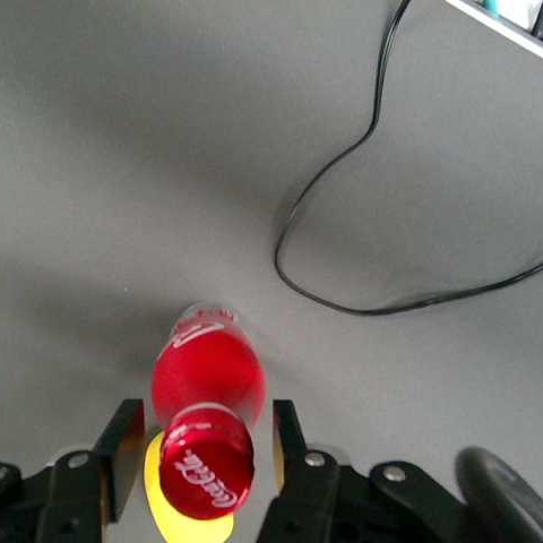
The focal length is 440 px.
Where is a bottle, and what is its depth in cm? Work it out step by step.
Pixel: (207, 379)
Edge pixels: (155, 410), (260, 410)
Span in pixels = 260 - 155 = 105 px
Actual span ≈ 4.0 cm
Depth = focal length · actual span / span in pixels = 440 · 4.0 / 105 = 16.8 cm
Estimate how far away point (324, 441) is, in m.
0.31
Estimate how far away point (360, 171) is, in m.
0.30
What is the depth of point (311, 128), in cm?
29.6
